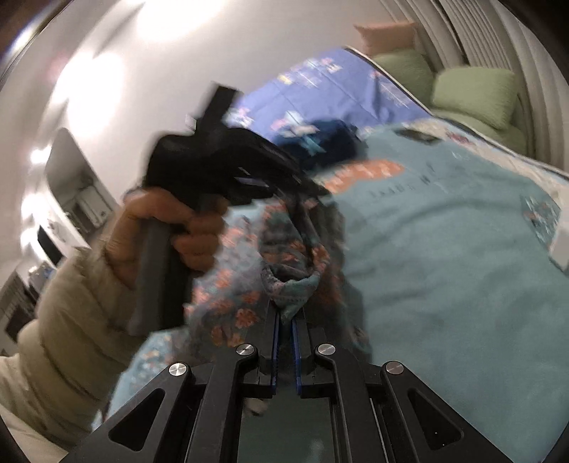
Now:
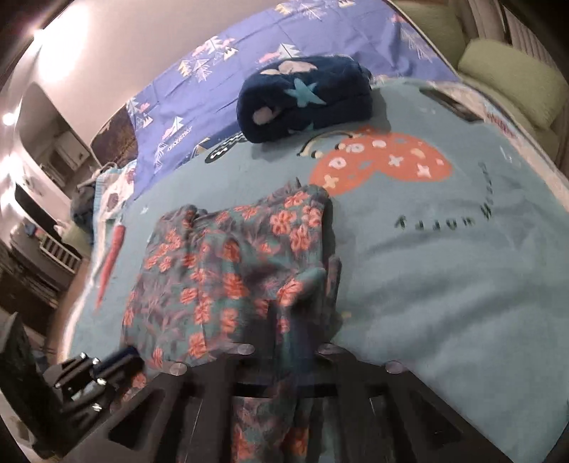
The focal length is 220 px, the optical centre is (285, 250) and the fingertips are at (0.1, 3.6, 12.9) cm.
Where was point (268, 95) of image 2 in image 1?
[289, 149]
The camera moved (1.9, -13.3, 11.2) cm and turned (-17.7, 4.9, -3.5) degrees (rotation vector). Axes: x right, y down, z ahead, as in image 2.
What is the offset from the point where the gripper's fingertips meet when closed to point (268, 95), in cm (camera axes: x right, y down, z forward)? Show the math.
Match in image 1: (289, 149)
Lens distortion: too large to triangulate
Depth ≈ 23.9 cm
Right of the camera ≈ -2.2 cm
Down from the camera ≈ -20.7 cm
Offset = (right, down, depth) − fingertips = (-2.2, -20.7, 23.9) − (0.1, 3.6, 12.9) = (-2.3, -24.3, 11.0) cm
Would the fingertips close on that exact spot? no
